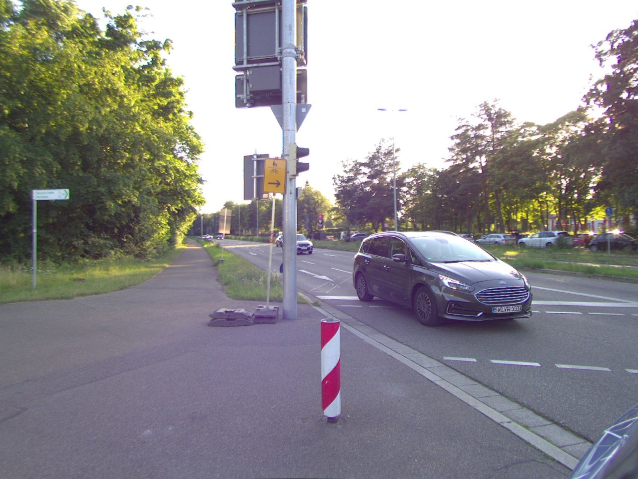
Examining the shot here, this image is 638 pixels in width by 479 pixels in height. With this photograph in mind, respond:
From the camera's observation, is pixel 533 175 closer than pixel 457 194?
Yes

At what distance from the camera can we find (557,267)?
598 inches

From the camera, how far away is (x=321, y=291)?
37.1 feet

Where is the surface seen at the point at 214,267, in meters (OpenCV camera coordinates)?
(-5.15, 1.32, 19.21)

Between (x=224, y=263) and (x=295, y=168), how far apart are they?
13.1 m

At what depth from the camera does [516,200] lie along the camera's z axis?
195 feet

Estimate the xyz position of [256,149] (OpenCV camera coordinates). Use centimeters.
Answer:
(-126, -174, 792)

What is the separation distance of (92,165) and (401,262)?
1609 cm

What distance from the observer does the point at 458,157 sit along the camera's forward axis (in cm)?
6893

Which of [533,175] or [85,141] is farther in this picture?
[533,175]

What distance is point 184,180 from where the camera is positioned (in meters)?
25.5

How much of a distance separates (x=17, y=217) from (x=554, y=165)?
53.8 meters

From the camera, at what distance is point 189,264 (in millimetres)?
20794

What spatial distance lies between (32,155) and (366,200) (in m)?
45.1

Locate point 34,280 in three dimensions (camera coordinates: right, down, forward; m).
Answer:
(-7.87, 1.10, 10.58)

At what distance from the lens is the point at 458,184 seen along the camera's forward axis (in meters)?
68.6

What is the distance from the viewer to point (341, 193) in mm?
56781

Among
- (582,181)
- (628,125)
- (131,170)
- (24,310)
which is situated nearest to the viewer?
(24,310)

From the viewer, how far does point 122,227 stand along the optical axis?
67.0 ft

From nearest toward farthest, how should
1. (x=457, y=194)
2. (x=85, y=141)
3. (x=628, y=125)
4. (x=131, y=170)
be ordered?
1. (x=85, y=141)
2. (x=131, y=170)
3. (x=628, y=125)
4. (x=457, y=194)

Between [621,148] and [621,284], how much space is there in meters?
17.1

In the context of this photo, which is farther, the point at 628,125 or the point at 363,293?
the point at 628,125

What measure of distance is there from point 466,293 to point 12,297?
9.63m
